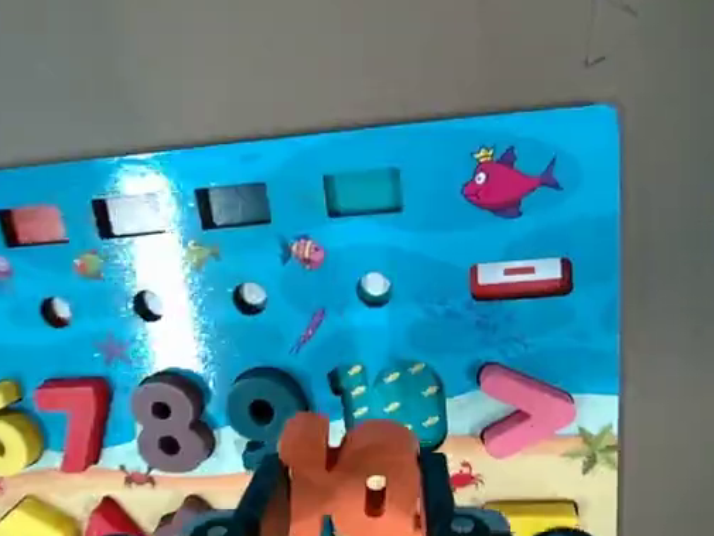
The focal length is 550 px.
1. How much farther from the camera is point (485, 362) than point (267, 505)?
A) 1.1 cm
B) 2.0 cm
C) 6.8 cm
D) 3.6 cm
C)
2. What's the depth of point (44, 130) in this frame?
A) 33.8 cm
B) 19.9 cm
B)
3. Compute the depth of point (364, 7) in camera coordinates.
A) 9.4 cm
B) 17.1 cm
B)
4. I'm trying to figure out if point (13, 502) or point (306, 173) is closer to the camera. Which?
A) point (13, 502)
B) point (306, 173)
B)
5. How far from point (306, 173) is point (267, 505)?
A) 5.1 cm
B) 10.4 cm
B)
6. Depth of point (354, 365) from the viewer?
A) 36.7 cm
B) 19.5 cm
B)
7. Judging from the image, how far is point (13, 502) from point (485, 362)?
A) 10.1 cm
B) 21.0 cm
B)
